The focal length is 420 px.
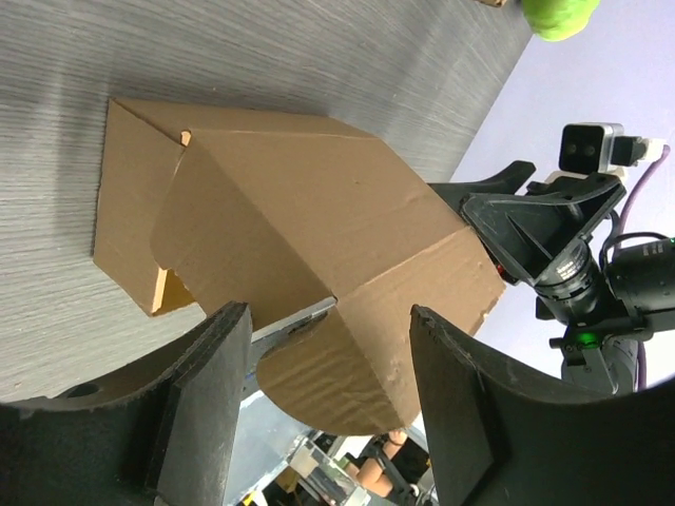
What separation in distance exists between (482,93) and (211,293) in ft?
1.935

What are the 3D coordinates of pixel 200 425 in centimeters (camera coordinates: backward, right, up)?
(-8.5, -2.8, -3.5)

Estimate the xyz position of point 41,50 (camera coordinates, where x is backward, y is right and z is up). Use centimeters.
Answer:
(-15.4, -11.2, 7.7)

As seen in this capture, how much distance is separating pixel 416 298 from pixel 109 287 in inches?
7.18

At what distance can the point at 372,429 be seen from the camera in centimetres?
15.2

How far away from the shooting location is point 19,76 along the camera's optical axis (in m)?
0.153

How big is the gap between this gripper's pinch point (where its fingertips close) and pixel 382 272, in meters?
0.034

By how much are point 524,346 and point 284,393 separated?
2.357 ft

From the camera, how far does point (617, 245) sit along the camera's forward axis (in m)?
0.355

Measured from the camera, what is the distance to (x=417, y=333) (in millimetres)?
119

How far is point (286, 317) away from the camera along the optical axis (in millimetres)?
151

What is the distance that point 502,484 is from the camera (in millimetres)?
67

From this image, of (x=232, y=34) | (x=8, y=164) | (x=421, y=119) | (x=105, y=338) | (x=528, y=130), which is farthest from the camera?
(x=528, y=130)

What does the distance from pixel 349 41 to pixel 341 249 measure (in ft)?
0.660

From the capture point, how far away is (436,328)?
108 mm

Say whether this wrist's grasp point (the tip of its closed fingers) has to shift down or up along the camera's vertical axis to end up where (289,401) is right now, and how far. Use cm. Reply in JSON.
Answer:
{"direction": "down", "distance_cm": 3.8}

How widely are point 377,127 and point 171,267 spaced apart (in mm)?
284

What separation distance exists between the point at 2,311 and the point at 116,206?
76 millimetres

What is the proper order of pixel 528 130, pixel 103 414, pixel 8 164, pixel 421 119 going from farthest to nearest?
1. pixel 528 130
2. pixel 421 119
3. pixel 8 164
4. pixel 103 414

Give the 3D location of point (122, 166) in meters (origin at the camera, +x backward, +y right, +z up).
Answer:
(-0.189, -0.099, 0.041)

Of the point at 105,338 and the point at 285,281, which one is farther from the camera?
the point at 105,338

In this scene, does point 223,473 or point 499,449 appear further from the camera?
point 223,473

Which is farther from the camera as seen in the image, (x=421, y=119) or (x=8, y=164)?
(x=421, y=119)

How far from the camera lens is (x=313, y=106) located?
0.309 metres

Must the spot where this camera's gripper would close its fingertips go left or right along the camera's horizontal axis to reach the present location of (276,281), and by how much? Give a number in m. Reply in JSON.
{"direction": "left", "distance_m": 0.020}

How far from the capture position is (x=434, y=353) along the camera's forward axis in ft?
0.328

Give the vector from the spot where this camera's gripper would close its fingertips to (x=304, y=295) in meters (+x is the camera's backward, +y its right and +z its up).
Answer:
(-0.001, -0.009, 0.004)
